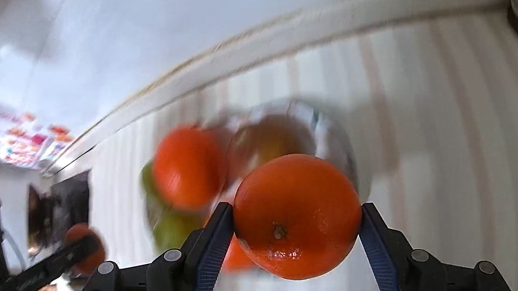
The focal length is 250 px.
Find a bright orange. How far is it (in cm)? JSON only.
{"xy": [296, 208], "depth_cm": 9.5}
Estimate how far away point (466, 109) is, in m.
0.18
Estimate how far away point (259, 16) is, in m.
0.24
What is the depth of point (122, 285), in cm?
5.5
